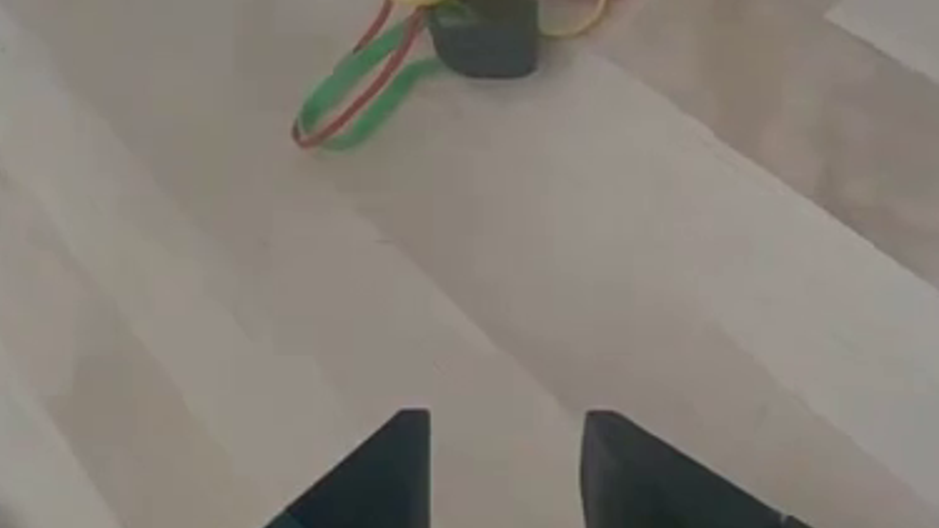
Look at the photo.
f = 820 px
the small black clip-like block at x=479, y=26 from gripper fingertips (millimeters) = 192
